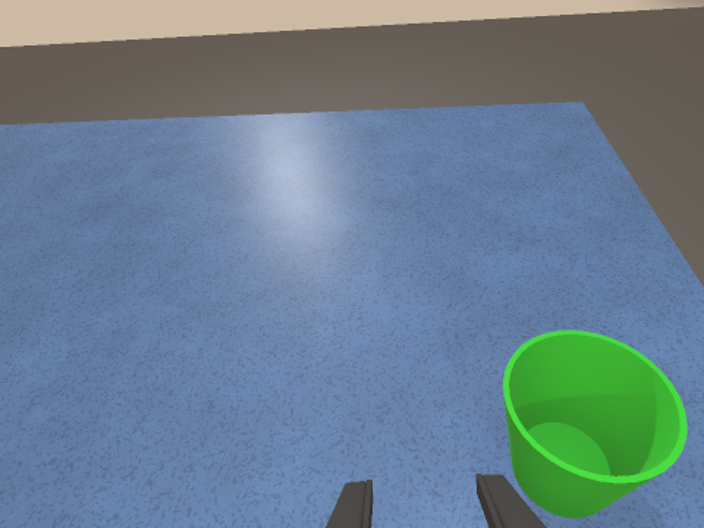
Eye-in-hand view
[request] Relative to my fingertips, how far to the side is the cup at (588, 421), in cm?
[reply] Should be 11.6 centimetres to the right.
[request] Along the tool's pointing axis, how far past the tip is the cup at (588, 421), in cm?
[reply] Still 16.3 centimetres.
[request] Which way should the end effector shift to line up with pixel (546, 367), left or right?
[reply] Pretty sure it's right.
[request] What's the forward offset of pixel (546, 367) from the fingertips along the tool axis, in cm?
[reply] Approximately 15.0 centimetres.
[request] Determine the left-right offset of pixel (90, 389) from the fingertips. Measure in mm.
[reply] 238 millimetres to the left, roughly.
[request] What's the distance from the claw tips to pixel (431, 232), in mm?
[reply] roughly 356 millimetres
